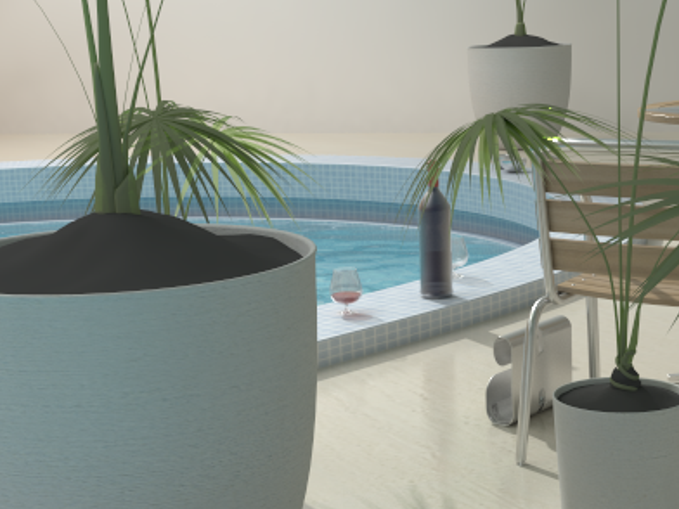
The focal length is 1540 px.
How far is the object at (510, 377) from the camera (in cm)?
381.7
